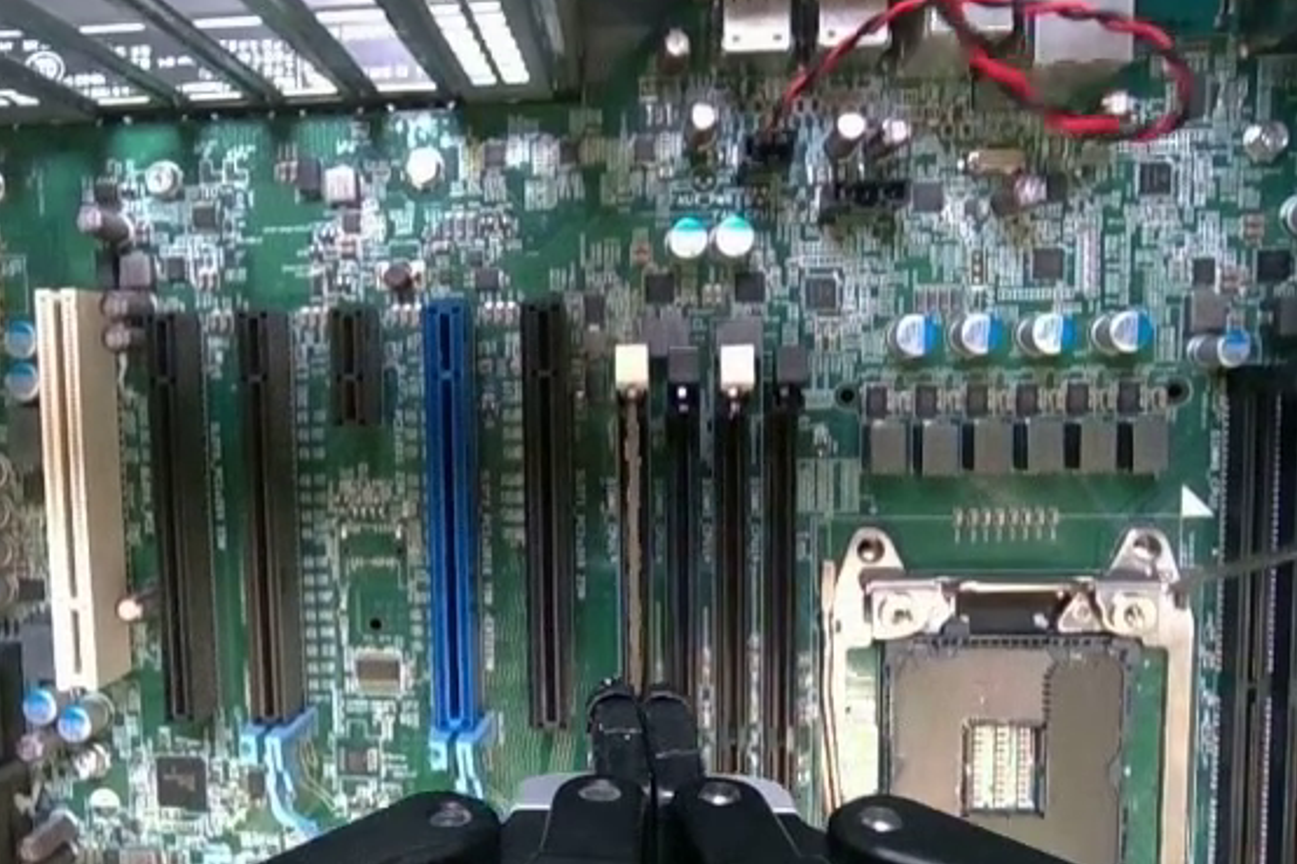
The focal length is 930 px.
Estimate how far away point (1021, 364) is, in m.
0.190
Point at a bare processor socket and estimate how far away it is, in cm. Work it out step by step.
Pixel: (1005, 729)
Endpoints: (825, 711), (1193, 715)
Apparent size = √((1193 − 825)² + (715 − 711)²) = 368 px
Real size ≈ 7.6 cm
Depth = focal length × real size ÷ apparent size = 930 × 7.6 ÷ 368 = 19.2 cm
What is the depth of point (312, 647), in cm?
20.7
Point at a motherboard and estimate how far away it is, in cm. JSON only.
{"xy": [368, 549], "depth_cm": 20.5}
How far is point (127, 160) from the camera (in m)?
0.203
